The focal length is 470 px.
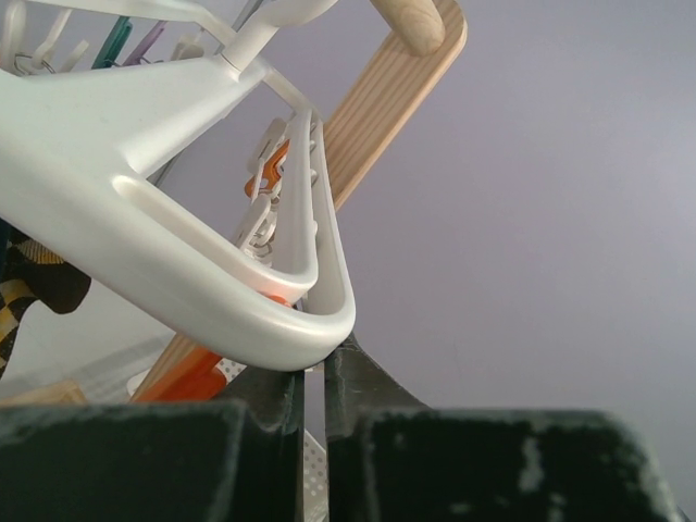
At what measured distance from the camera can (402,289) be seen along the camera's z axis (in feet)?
2.43

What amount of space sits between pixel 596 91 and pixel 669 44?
0.09 meters

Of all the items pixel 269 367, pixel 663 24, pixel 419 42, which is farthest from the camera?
pixel 663 24

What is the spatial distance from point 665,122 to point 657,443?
0.44 m

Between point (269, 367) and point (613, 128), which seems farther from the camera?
point (613, 128)

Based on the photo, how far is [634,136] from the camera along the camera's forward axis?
2.054 feet

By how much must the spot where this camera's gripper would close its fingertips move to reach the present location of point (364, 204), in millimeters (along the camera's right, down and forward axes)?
(35, -106, 584)

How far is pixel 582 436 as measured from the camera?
3.4cm

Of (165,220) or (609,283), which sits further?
(609,283)

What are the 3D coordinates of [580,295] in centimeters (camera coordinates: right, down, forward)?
(32.7, 4.9, 67.6)

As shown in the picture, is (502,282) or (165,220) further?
(502,282)

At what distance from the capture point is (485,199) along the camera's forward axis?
0.69m

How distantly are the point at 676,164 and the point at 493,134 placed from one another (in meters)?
0.23

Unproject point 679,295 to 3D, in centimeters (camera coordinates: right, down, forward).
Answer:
(44.2, 4.6, 64.5)

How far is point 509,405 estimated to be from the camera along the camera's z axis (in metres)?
0.73

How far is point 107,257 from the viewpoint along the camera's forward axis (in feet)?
0.32

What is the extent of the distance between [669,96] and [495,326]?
1.224 feet

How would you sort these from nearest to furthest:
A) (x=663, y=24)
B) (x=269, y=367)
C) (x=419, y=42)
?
(x=269, y=367), (x=419, y=42), (x=663, y=24)

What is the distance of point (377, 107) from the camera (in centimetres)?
33.4

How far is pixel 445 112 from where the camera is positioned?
2.234 feet

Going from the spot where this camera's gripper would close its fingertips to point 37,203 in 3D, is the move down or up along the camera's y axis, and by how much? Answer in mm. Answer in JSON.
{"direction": "up", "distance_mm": 30}

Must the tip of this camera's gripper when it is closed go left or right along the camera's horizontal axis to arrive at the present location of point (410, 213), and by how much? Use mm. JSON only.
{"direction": "right", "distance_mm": 103}

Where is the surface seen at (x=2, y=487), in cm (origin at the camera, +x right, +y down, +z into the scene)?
(-2.3, 1.5, 2.9)

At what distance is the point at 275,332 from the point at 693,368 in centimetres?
74.5

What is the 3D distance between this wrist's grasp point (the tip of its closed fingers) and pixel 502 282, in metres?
0.60

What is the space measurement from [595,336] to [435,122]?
1.253ft

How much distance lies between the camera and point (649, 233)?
64.1 centimetres
